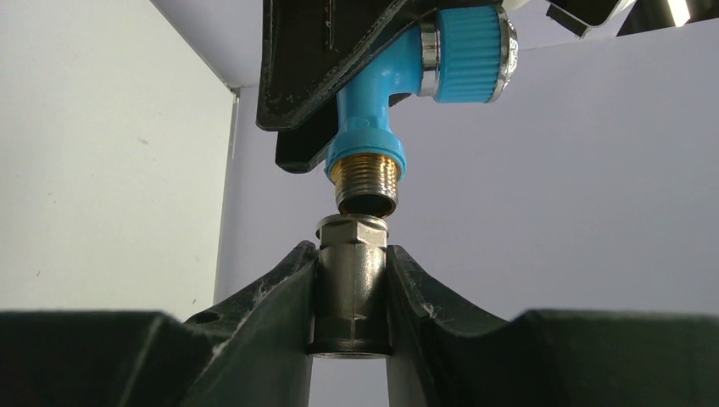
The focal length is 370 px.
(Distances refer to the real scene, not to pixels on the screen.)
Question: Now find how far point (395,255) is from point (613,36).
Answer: Roughly 956 mm in a straight line.

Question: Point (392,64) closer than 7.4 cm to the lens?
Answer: nope

